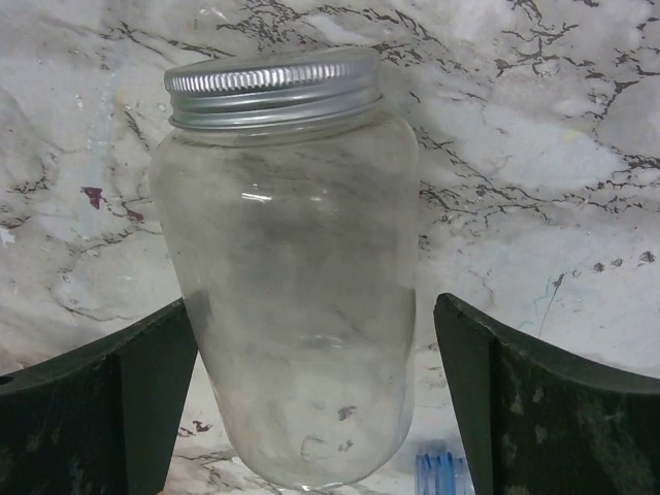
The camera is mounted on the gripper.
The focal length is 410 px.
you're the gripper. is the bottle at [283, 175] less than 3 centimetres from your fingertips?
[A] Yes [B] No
[B]
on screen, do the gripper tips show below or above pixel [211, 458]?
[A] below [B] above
[B]
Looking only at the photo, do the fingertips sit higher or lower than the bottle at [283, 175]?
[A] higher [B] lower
[B]
